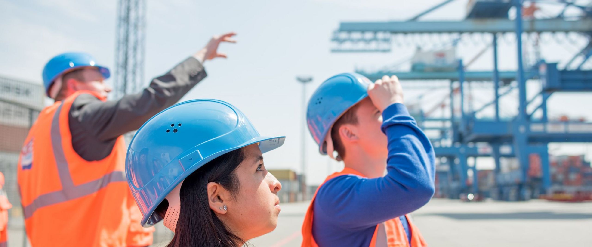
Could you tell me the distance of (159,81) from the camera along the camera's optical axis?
88.6 inches

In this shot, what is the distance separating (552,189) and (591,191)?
10.3m

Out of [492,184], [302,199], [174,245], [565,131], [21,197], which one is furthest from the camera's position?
[492,184]

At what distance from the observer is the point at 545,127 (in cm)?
2662

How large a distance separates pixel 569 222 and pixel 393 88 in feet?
42.7

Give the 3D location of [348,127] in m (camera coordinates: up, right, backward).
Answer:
(-0.02, 0.25, -2.14)

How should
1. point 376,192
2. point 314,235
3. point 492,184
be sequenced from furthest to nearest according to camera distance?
point 492,184
point 314,235
point 376,192

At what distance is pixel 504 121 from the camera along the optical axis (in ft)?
94.9

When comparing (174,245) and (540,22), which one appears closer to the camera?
(174,245)

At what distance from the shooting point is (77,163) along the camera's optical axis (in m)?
2.23

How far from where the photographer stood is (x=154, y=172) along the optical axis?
4.83ft

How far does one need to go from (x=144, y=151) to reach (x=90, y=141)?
0.90 m

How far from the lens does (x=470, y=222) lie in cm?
1313

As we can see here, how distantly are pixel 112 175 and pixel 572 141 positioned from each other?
99.7ft

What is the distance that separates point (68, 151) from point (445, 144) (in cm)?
6398

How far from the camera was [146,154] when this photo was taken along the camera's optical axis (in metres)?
1.49

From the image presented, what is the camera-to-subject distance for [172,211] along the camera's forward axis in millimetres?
1459

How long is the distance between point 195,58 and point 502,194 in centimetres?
4066

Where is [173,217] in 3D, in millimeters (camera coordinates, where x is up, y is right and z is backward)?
(-295, -387, -1450)

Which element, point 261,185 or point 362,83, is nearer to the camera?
point 261,185

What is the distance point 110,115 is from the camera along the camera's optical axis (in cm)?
220

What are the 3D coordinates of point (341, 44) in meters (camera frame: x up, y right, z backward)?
(6.16, 3.55, -35.62)

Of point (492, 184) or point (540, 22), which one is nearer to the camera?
point (540, 22)
